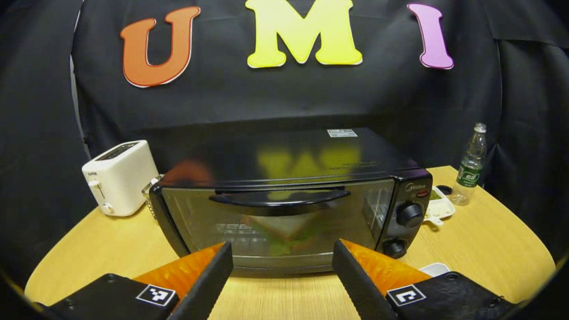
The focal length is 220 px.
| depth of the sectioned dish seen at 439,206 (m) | 0.37 |
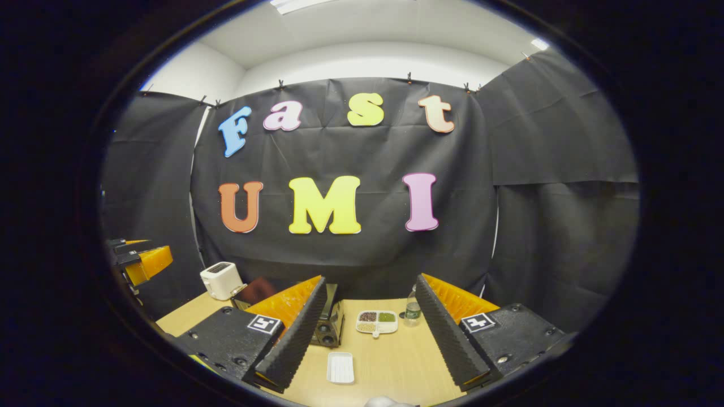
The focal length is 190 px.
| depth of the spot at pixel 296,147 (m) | 0.81 |
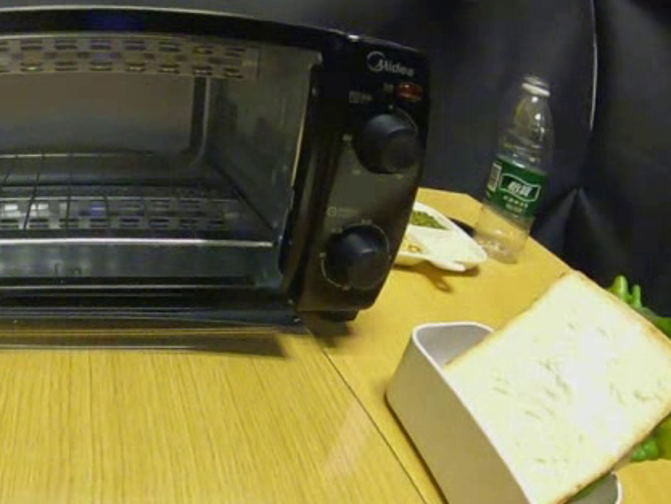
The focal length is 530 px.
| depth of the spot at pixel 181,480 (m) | 0.18 |
